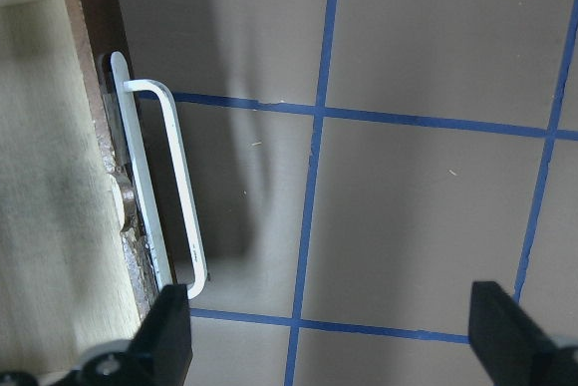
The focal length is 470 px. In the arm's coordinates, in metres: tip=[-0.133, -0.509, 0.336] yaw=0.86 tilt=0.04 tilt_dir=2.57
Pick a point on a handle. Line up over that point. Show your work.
Handle: pixel (183, 183)
Spot straight below the gripper: (315, 165)
Error right in the image ≈ -0.097 m
Error up in the image ≈ 0.009 m (measured in the arm's xy plane; from this camera angle, the point appears below the landing spot)
Image right, in the arm's axes = (cos(yaw), sin(yaw)) = (cos(0.86), sin(0.86)) = (0.652, 0.758)
Image up, in the arm's axes = (-sin(yaw), cos(yaw)) = (-0.758, 0.652)
Move = error right × image right + error up × image up = -0.097 × (0.652, 0.758) + 0.009 × (-0.758, 0.652) = (-0.070, -0.068) m
New position = tip + move = (-0.133, -0.509) + (-0.070, -0.068) = (-0.203, -0.577) m
Distance to move = √((-0.070)² + (-0.068)²) = 0.098 m
Lined up before moving (within 0.02 m)? 0.098 ≥ 0.02, so no
